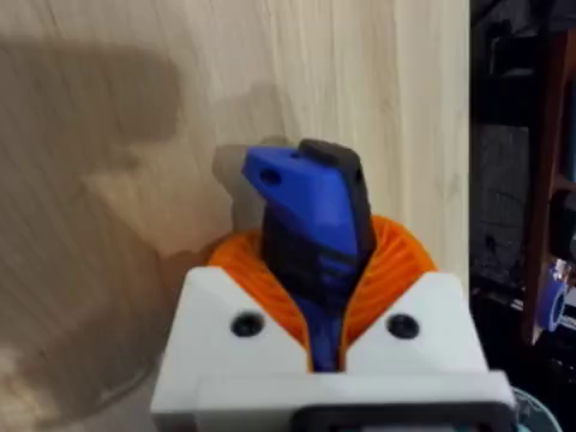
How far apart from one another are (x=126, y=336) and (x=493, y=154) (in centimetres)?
208.0

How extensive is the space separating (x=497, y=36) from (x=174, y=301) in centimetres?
153.6

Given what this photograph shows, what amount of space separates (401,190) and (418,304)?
0.144 metres

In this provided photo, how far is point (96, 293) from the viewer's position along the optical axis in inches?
6.07

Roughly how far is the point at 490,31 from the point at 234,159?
149.2 centimetres

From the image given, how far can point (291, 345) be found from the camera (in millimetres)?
133

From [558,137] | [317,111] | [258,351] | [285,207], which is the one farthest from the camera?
[558,137]

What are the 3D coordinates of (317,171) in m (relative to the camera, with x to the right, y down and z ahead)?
(0.010, -0.016, 0.152)

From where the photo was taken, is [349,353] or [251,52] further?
[251,52]

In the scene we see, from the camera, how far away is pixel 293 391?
0.361ft

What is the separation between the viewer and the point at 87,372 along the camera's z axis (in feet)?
0.519

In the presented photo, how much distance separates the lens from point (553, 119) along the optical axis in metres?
0.766

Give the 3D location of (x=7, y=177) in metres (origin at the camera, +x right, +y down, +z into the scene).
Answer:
(-0.080, -0.011, 0.129)

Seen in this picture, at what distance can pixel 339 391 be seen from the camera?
110mm

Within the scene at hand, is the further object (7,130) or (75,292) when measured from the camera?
(75,292)

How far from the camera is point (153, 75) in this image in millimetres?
151

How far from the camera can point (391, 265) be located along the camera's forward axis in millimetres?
156

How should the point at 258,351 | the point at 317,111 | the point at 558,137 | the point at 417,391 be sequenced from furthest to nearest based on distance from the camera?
the point at 558,137
the point at 317,111
the point at 258,351
the point at 417,391

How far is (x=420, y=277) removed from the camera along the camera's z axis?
151 mm

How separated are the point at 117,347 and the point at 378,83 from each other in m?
0.178

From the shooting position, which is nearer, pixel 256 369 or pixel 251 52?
pixel 256 369

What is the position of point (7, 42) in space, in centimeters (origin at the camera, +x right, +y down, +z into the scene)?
(-7.6, -4.7, 12.2)

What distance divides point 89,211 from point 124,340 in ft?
0.166
